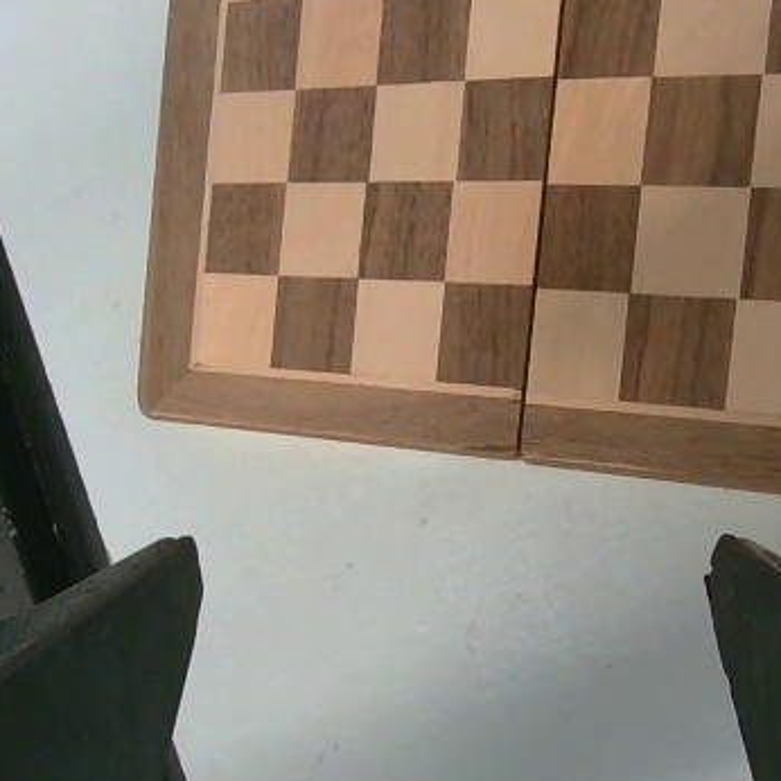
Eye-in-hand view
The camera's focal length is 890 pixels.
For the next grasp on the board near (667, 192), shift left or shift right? Right for the board near (667, 192).
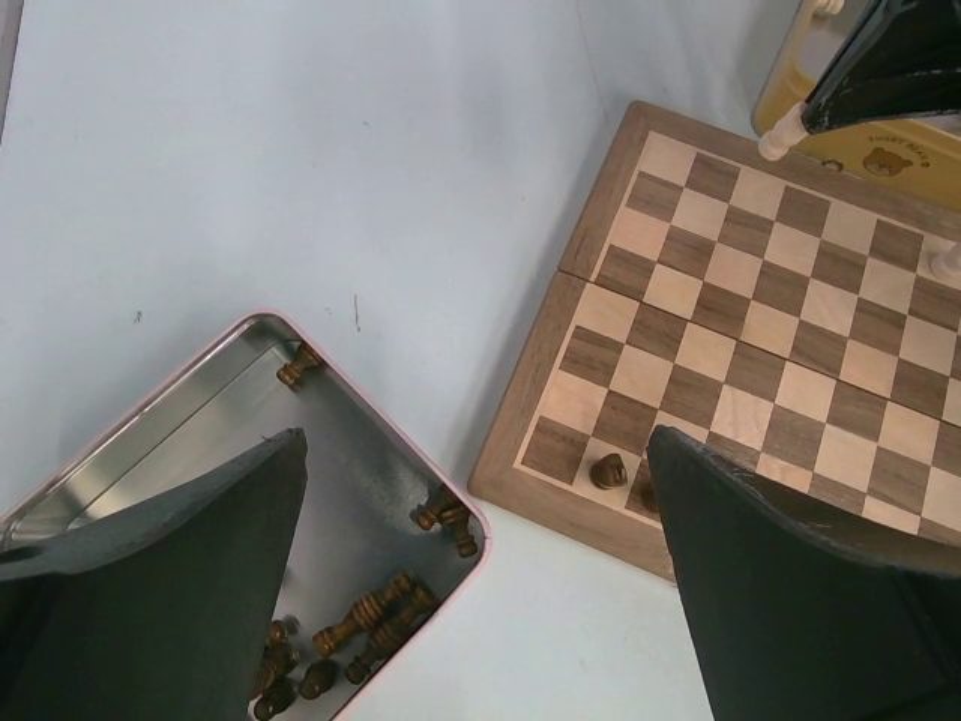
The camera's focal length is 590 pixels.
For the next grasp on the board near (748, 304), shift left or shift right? Right for the board.
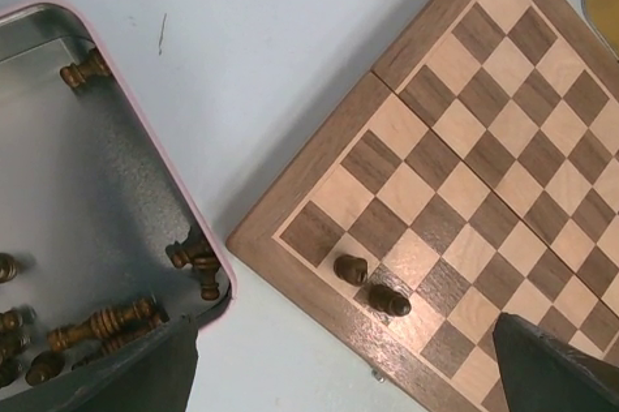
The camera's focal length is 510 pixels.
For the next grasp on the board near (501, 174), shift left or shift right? Right for the board.
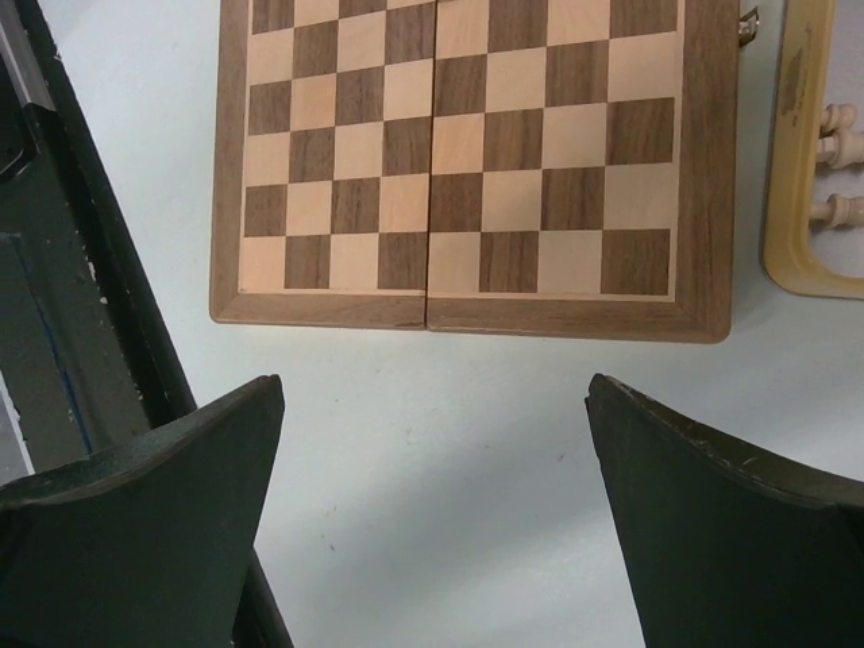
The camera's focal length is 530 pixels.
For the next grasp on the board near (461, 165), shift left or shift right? Right for the board near (461, 165).
